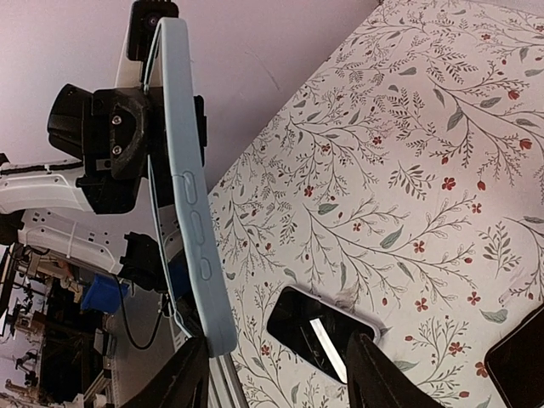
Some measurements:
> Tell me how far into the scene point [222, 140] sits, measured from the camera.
~66.1 cm
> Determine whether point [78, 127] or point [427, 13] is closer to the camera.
point [78, 127]
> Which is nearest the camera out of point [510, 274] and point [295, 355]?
point [510, 274]
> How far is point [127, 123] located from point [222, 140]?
~49.5 cm
